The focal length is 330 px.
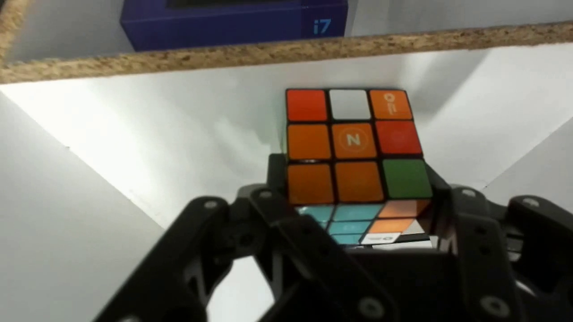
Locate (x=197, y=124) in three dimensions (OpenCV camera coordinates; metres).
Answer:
(-0.045, -0.019, 0.164)

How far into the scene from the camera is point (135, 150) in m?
0.177

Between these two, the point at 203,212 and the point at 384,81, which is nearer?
the point at 203,212

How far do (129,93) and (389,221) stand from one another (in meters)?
0.127

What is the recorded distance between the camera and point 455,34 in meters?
0.140

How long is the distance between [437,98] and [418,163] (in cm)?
4.3

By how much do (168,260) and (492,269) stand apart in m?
0.081

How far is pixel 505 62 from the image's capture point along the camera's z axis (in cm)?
14.3

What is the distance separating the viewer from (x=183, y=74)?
138 mm

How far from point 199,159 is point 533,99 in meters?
0.177

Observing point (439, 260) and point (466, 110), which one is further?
point (466, 110)

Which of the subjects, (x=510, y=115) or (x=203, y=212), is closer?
(x=203, y=212)

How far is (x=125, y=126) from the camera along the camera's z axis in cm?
16.0

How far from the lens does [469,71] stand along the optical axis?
14.7cm

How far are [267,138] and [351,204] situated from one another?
0.067 meters

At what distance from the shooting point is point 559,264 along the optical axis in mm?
104

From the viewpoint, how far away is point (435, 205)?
13.4 cm

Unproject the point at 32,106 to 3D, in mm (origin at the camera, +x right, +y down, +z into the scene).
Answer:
(-114, -25, 146)

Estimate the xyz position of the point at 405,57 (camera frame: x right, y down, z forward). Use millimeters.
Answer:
(50, -45, 139)

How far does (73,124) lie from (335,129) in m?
0.124

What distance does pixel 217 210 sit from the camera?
11.0cm
